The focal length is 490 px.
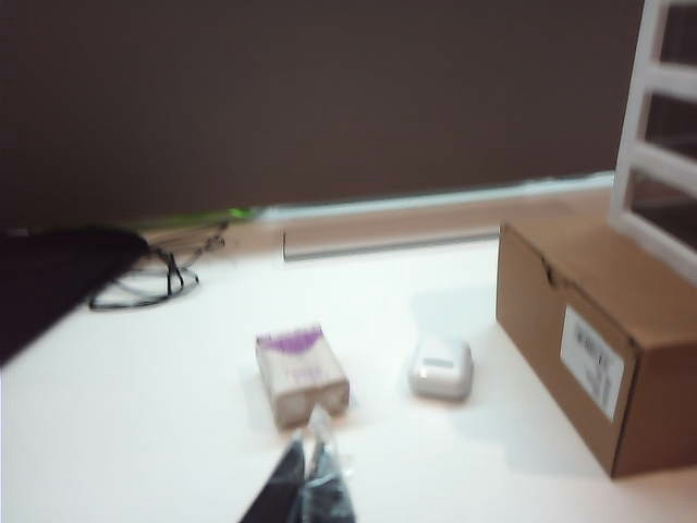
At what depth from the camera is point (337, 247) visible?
1.953ft

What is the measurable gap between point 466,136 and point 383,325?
351mm

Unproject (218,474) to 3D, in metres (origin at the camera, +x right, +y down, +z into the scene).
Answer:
(-0.086, 0.131, 0.308)

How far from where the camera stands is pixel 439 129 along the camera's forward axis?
2.195 feet

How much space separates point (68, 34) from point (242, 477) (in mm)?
556

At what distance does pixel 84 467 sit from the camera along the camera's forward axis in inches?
12.60

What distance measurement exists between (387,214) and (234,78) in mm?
262

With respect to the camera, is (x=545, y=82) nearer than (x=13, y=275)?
No

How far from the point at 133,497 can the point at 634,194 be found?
1.252 ft

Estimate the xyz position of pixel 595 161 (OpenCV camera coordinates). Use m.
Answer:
(0.340, -0.145, 0.711)

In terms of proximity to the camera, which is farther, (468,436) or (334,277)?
(334,277)

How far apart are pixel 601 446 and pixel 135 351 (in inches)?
14.43

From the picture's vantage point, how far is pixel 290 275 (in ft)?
1.783

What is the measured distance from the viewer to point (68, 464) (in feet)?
1.059

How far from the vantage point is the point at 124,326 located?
1.548 feet

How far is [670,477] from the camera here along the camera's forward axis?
28.4cm

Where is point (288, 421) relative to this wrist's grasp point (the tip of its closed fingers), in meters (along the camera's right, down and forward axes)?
(-0.038, 0.070, 0.244)

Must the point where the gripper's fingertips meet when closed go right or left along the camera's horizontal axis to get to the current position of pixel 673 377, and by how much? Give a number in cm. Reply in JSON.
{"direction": "right", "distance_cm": 17.5}

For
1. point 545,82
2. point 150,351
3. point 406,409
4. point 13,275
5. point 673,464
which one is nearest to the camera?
point 673,464

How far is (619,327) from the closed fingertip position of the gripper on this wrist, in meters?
0.231

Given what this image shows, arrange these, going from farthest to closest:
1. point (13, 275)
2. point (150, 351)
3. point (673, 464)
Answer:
point (13, 275)
point (150, 351)
point (673, 464)

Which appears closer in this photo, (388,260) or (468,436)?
(468,436)

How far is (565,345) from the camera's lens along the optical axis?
32.4cm

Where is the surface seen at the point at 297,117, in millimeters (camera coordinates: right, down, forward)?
(-78, -191, 647)

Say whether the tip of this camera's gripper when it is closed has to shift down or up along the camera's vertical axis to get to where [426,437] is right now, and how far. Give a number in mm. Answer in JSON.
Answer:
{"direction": "down", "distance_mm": 76}

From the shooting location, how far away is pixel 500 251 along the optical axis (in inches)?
15.91
